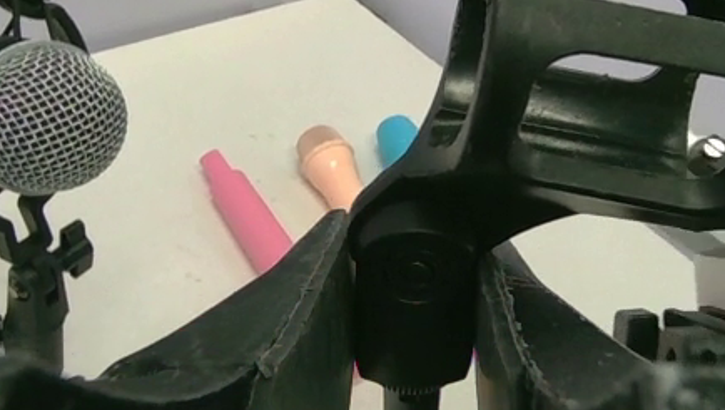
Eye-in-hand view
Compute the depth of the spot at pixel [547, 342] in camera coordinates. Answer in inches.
3.3

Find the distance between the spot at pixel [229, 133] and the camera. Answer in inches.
27.1

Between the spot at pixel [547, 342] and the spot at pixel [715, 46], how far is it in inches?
1.6

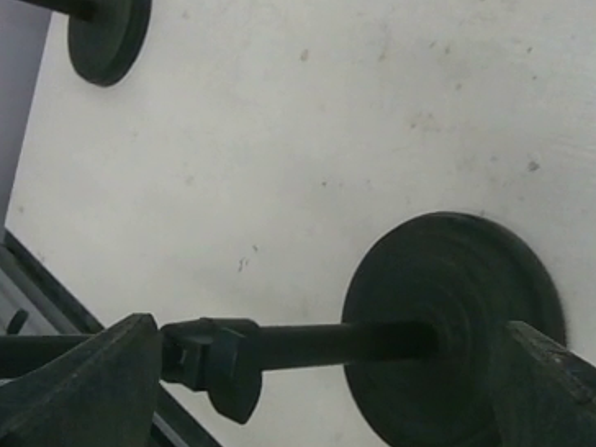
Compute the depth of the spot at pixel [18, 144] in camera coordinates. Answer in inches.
30.0

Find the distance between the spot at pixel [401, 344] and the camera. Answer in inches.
11.7

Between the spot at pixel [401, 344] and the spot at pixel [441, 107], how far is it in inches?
4.7

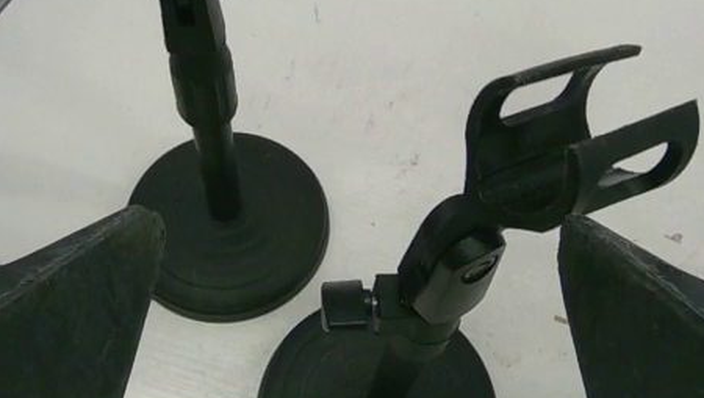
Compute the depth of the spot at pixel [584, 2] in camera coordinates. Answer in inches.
19.3

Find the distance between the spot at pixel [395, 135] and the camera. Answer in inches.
16.6

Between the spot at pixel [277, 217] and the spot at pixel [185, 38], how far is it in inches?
5.9

